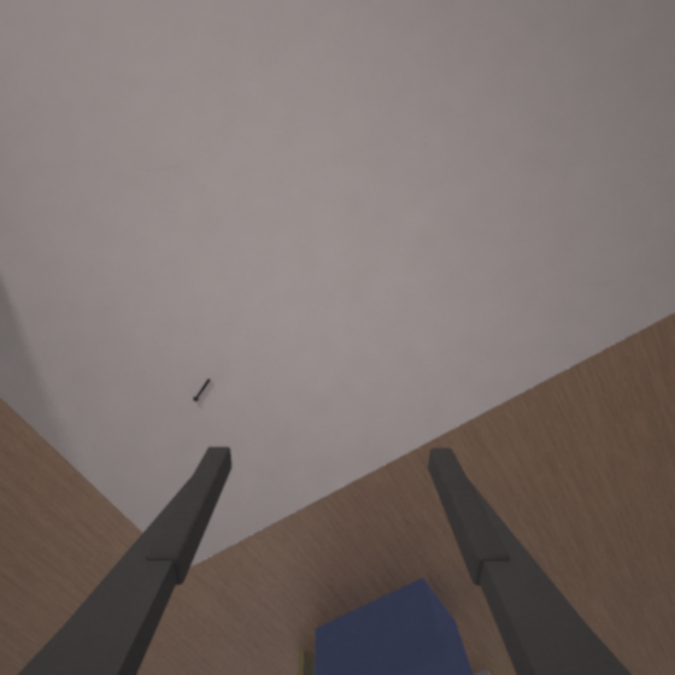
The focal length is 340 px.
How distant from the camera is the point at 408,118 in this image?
250mm

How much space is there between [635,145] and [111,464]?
1.728ft

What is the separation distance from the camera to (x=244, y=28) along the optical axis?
0.753ft

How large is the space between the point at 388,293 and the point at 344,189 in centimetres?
9.0

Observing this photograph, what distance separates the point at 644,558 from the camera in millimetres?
1487

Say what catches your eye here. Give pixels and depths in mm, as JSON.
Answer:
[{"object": "bolt", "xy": [201, 391], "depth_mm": 305}]

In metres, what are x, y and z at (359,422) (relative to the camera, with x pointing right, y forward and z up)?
(0.021, 0.326, -0.081)

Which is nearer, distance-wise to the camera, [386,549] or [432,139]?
[432,139]

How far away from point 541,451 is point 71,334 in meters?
1.479

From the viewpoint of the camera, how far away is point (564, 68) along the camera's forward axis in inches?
9.62

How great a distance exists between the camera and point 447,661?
1.178m

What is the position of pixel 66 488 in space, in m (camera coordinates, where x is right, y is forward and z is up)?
(-0.992, 1.250, -0.555)

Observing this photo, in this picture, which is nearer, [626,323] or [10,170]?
[10,170]

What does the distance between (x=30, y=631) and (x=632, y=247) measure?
2.366 metres

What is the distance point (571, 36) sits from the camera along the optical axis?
0.784 ft

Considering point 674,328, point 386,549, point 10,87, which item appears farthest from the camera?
point 386,549

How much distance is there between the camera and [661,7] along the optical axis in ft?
0.774

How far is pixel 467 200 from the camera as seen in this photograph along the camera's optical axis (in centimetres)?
26.9
